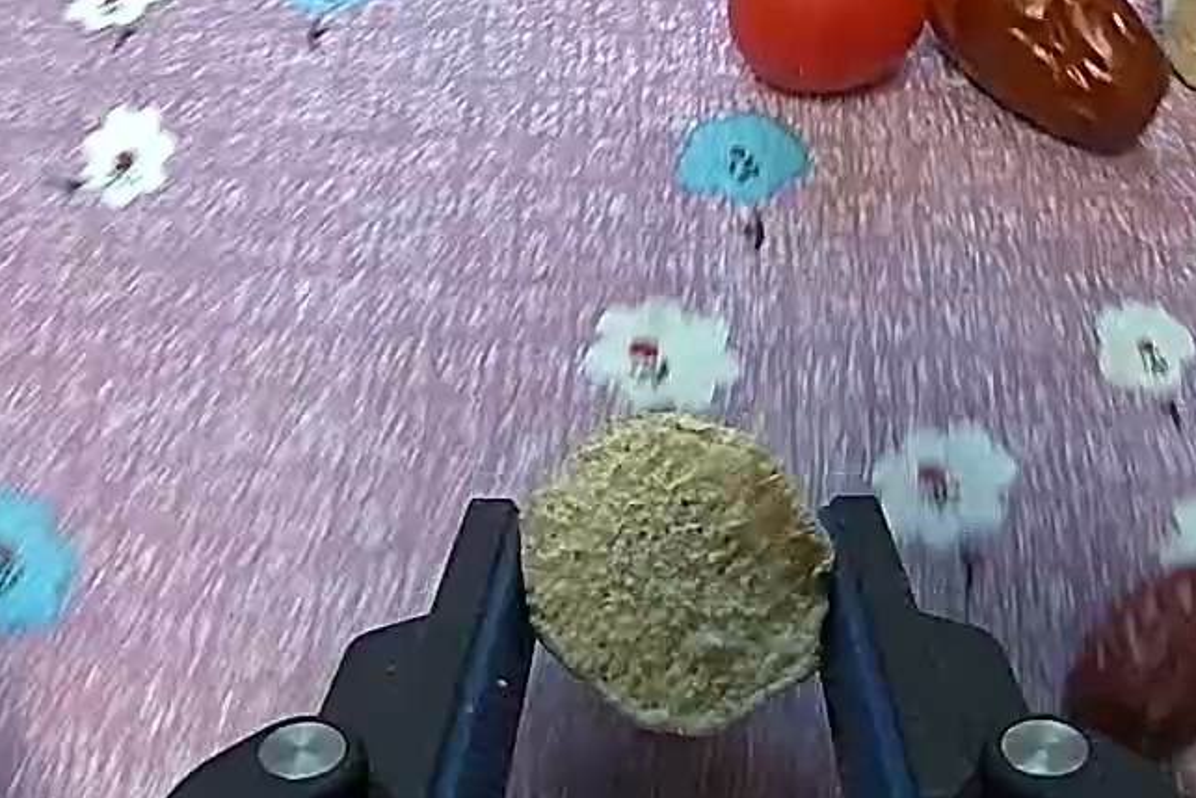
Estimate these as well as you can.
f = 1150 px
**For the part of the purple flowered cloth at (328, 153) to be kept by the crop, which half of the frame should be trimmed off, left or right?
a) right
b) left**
a

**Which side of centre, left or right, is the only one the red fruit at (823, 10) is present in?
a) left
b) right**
b

